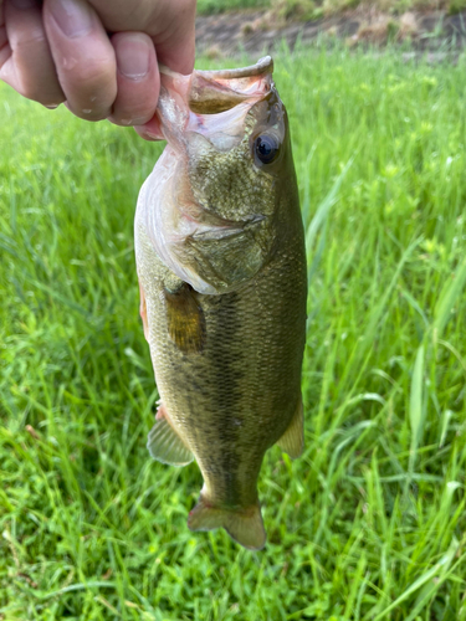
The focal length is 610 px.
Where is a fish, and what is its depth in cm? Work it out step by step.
Location: (224, 287)
Edge pixels: (220, 71), (235, 540)
Span in pixels = sqrt((235 - 220)^2 + (540 - 71)^2) = 469 px
Physical span ≈ 21.5 cm
Depth = focal length * physical span / span in pixels = 610 * 21.5 / 469 = 28.0 cm
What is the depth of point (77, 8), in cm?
20.5
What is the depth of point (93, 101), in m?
0.23
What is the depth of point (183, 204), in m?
0.27
